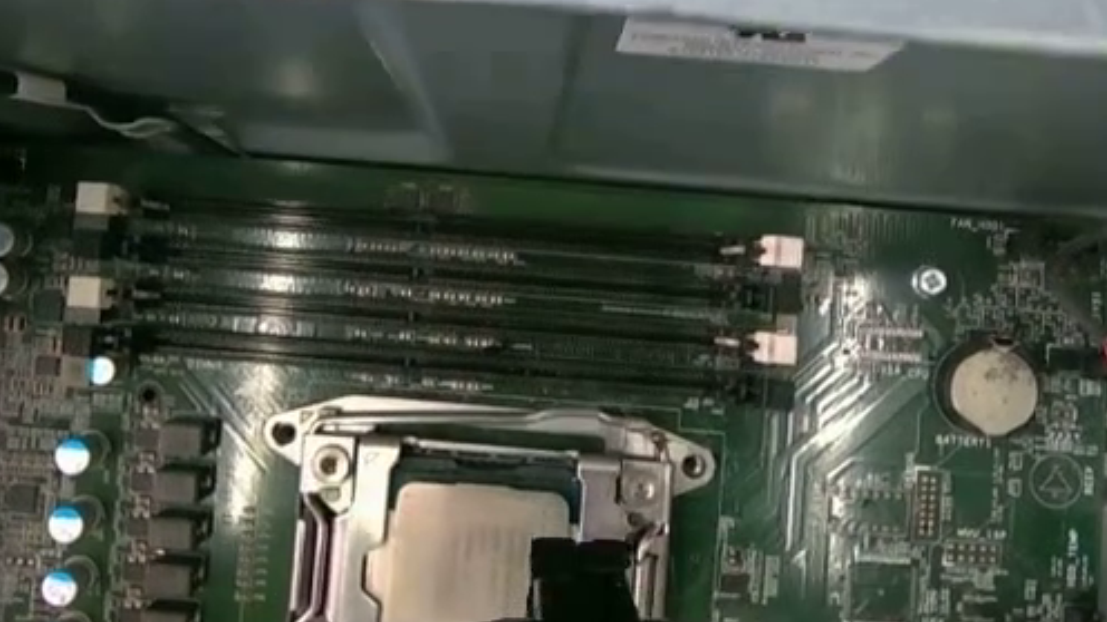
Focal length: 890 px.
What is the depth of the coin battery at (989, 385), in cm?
18.6
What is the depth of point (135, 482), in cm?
20.1
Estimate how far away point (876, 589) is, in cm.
20.2
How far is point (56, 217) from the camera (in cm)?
20.5
